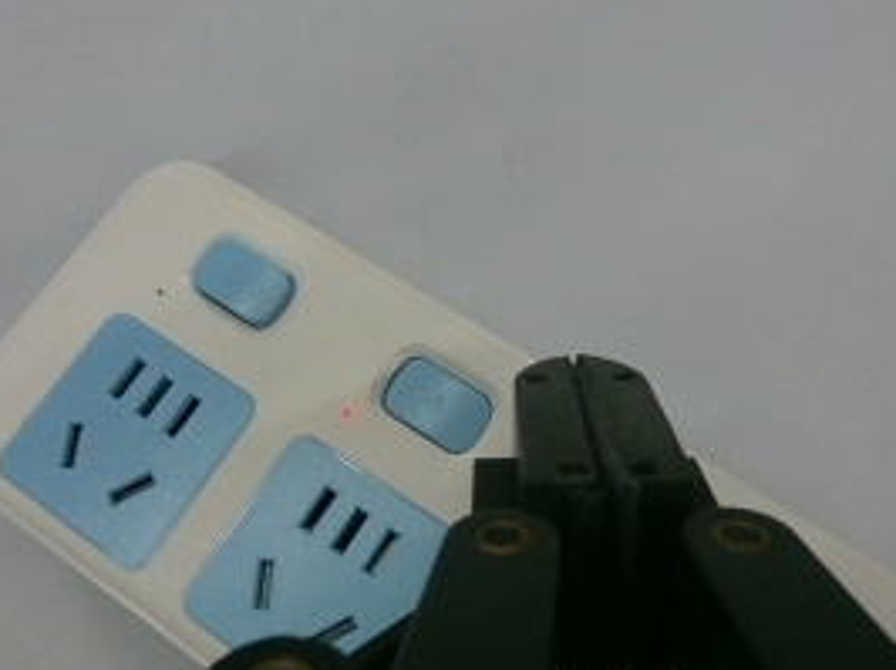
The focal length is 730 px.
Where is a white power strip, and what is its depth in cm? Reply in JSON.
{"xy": [224, 419], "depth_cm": 12.5}
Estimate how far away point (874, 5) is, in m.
0.18
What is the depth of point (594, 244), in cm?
16.4
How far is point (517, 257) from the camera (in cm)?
16.3
